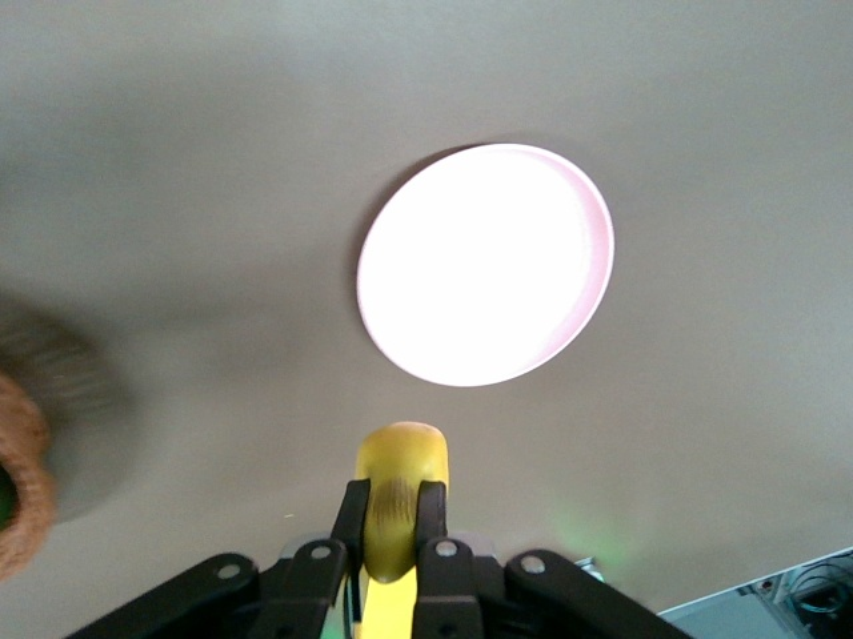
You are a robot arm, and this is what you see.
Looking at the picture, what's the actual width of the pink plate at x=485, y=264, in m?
0.198 meters
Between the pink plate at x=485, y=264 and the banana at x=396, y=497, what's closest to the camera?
The banana
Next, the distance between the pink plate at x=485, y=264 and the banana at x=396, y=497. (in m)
0.280 meters
